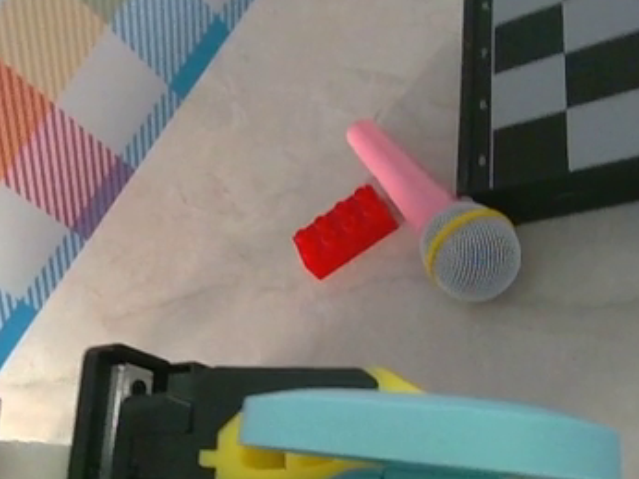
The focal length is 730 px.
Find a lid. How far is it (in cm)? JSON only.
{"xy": [342, 424], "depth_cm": 10.3}
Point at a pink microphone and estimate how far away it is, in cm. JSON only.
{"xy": [470, 250], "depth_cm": 38.4}
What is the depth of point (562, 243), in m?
0.403
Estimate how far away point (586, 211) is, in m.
0.398
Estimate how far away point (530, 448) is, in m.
0.093
